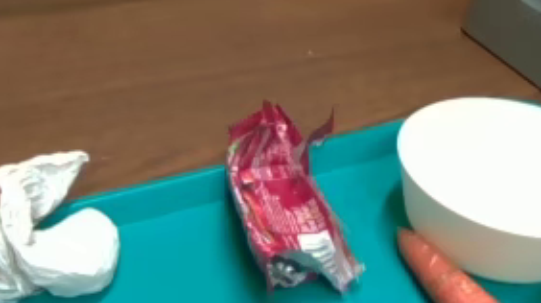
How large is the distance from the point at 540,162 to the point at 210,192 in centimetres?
19.1

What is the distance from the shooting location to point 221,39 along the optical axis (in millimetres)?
543

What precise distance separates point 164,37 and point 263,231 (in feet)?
0.935

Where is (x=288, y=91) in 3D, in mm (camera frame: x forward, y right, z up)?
(474, 14, 46)

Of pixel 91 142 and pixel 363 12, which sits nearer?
pixel 91 142

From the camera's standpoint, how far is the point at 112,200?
344 millimetres

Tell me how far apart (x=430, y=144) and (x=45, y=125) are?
26.0cm

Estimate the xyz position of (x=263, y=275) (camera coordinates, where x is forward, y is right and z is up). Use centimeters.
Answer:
(29.5, -0.3, -5.8)

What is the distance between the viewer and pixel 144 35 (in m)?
0.544

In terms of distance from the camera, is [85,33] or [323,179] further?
[85,33]

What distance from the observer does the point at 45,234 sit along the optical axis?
0.301 meters

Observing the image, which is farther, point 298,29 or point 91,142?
point 298,29

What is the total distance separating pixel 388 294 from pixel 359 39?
0.292 m

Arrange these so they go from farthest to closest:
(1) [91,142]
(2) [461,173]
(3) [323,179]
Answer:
1. (1) [91,142]
2. (3) [323,179]
3. (2) [461,173]

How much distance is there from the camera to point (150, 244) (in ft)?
1.105

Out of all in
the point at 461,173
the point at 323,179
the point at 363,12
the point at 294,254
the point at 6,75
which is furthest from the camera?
the point at 363,12

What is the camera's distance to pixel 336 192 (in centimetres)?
37.6

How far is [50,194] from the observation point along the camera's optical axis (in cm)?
32.1

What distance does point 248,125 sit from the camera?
1.209ft

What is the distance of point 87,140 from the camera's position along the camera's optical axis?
1.372 feet

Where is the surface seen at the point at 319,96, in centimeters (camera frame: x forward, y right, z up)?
(47.0, 3.7, 4.1)

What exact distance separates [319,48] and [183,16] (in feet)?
0.451

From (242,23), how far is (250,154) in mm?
237
